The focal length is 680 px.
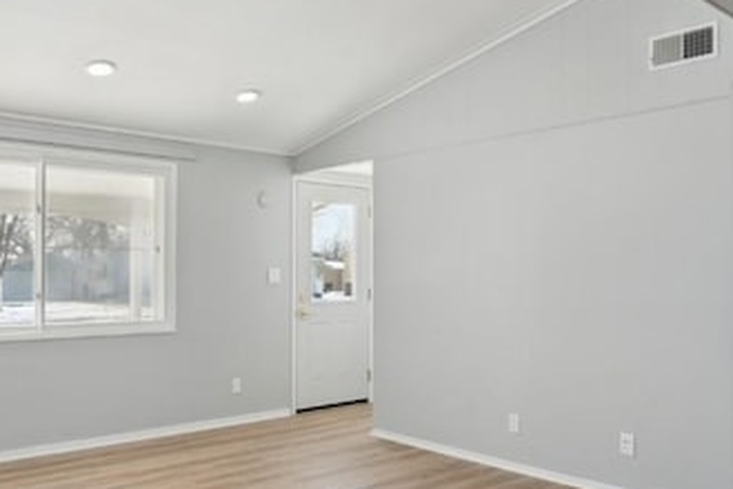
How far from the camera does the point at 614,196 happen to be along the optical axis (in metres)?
4.19

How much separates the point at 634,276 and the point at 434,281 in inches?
55.4

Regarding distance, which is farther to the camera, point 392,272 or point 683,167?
point 392,272

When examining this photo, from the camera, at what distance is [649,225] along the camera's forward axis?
13.3 feet

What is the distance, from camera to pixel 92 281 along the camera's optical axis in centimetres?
496

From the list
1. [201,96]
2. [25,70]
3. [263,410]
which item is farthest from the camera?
[263,410]

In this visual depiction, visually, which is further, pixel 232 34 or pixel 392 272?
pixel 392 272

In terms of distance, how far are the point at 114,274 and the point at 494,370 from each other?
2894 millimetres

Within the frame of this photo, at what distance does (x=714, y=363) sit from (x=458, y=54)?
8.12 ft

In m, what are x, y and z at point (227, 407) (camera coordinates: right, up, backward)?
(-1.19, -1.39, -5.63)

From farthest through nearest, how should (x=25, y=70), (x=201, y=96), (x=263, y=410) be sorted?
(x=263, y=410) > (x=201, y=96) > (x=25, y=70)

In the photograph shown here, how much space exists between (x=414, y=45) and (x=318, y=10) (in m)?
0.87

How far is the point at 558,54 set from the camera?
14.5ft

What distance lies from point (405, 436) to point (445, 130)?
2283 mm

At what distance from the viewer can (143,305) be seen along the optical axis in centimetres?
526

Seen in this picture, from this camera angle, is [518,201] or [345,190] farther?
[345,190]

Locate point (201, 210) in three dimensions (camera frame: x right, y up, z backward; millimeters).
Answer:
(-1378, 277, -5535)

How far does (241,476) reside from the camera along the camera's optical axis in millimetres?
4202

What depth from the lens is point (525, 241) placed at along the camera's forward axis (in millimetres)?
4564

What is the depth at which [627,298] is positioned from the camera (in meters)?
4.11

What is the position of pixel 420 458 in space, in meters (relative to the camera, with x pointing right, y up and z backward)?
(0.36, -1.50, -4.76)

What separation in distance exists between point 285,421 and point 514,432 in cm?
212

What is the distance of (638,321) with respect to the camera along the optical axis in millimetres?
4057
